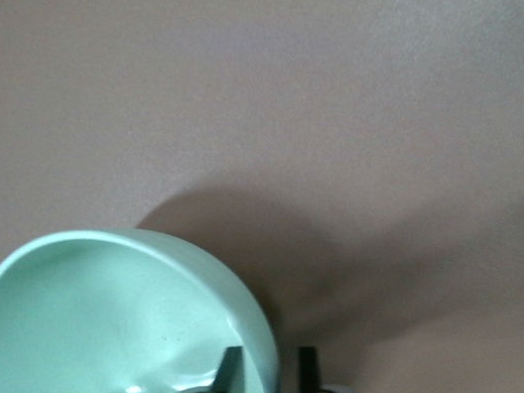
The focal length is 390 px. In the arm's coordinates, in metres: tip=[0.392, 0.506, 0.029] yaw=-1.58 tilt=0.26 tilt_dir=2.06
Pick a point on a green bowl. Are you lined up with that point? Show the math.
Green bowl: at (96, 320)
Going straight down, the gripper lands at: (289, 328)
Error right in the image ≈ -0.092 m
Error up in the image ≈ 0.007 m
Image right, in the arm's axes = (cos(yaw), sin(yaw)) = (cos(-1.58), sin(-1.58)) = (-0.009, -1.000)
Image up, in the arm's axes = (-sin(yaw), cos(yaw)) = (1.000, -0.009)
Move = error right * image right + error up * image up = -0.092 * (-0.009, -1.000) + 0.007 * (1.000, -0.009) = (0.008, 0.092) m
New position = tip + move = (0.392, 0.506) + (0.008, 0.092) = (0.400, 0.598) m
Distance to move = sqrt(0.008^2 + 0.092^2) = 0.092 m
Lined up (within 0.02 m)? 0.092 >= 0.02, so no
